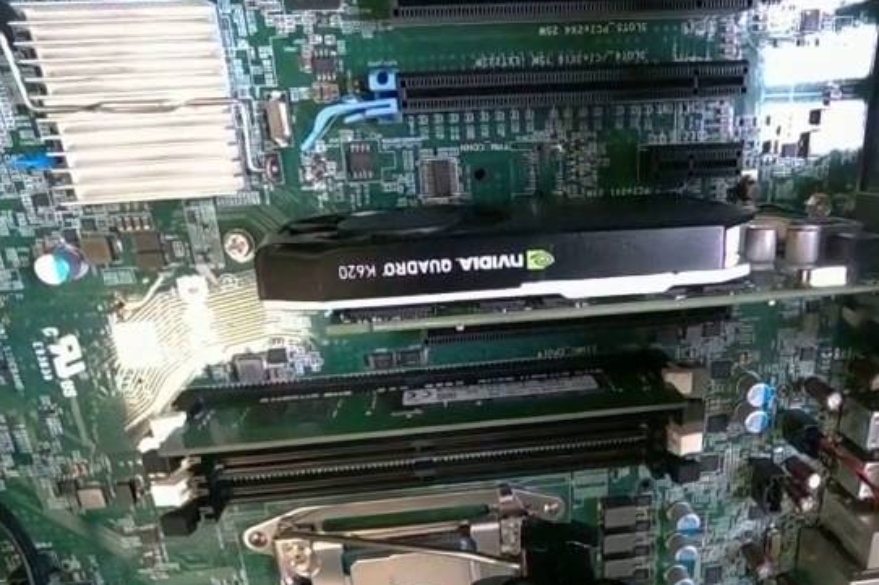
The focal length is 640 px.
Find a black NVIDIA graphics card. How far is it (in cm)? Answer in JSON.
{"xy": [508, 253], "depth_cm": 10.9}
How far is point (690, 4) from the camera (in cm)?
15.4
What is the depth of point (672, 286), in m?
0.115
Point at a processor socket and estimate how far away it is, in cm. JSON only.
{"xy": [394, 540], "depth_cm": 20.2}
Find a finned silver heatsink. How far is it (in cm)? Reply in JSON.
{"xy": [125, 98], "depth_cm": 14.8}
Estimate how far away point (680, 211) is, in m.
0.126
